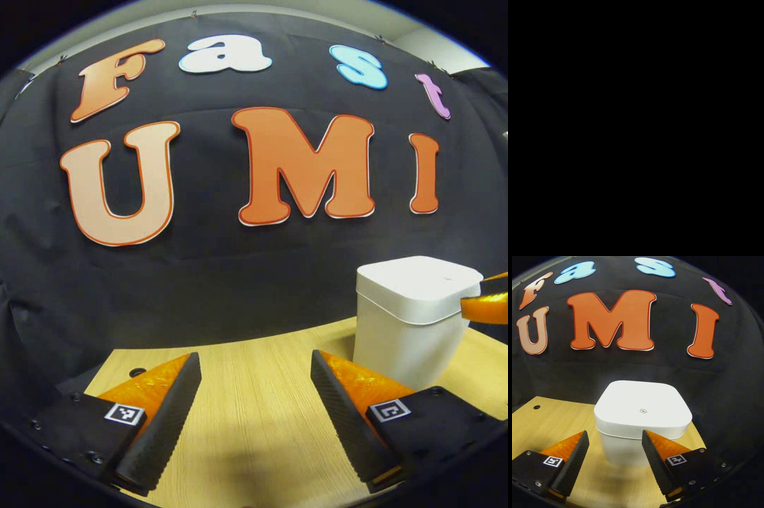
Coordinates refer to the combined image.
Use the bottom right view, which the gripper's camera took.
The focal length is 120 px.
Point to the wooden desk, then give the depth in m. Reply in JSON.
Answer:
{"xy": [542, 427], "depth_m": 0.372}

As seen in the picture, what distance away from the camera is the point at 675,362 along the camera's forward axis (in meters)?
0.473

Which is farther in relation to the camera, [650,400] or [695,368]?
[695,368]

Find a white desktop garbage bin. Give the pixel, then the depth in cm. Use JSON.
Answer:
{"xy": [642, 420], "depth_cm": 18.6}

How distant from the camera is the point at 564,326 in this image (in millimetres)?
337

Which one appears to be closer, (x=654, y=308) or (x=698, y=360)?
(x=654, y=308)

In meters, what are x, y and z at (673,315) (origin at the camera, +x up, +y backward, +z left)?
(0.288, -0.346, -0.156)

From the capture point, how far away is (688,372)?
20.01 inches

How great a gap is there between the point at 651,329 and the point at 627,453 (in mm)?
456

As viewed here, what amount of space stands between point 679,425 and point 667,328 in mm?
378

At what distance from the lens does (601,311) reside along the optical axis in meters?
0.319

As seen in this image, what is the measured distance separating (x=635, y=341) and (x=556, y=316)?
370 mm

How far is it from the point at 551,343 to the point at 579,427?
0.482 meters

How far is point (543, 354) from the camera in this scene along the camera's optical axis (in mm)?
406

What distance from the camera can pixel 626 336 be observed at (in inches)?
15.35

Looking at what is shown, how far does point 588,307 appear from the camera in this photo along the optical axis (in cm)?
30.1

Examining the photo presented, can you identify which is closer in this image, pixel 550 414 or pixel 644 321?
pixel 644 321

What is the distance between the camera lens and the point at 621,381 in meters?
0.343

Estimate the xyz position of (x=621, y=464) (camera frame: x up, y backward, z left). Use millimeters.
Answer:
(-328, -287, 34)
